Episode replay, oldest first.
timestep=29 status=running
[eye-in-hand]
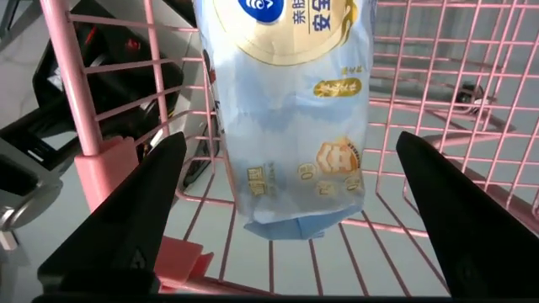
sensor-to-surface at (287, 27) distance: 10.7cm
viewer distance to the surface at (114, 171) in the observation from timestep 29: 13.8cm
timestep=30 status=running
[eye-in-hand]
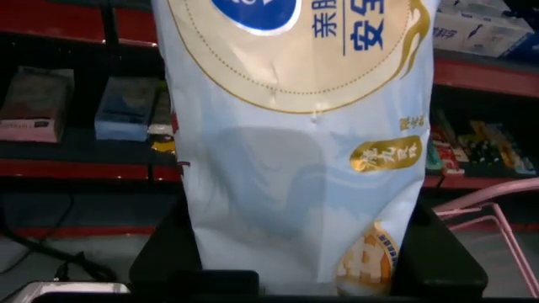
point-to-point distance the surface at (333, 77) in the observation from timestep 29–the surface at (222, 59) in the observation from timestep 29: 4.5cm
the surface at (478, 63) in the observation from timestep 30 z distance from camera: 45.8cm
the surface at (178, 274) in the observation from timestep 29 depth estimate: 15.2cm
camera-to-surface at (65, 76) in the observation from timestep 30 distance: 71.4cm
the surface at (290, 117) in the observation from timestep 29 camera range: 12.0cm
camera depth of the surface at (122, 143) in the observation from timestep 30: 69.9cm
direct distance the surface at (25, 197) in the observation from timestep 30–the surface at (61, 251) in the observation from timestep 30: 22.4cm
